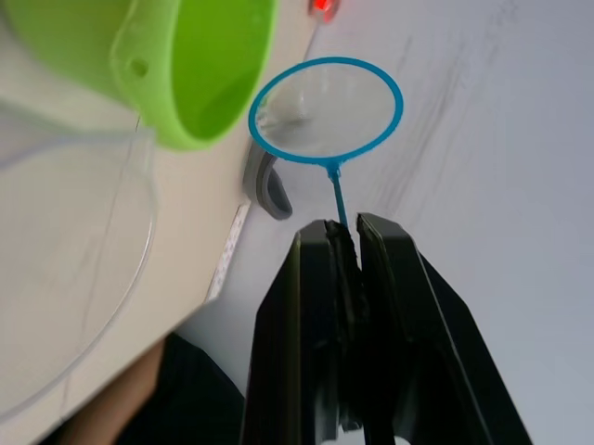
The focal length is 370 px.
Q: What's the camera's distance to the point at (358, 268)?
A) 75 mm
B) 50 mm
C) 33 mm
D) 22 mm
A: A
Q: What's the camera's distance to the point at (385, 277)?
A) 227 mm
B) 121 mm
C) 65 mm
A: C
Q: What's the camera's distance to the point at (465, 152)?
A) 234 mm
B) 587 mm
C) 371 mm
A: B
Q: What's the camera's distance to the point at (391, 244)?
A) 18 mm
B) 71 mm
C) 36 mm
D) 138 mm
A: B
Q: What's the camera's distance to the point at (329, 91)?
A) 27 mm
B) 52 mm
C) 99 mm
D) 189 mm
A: D
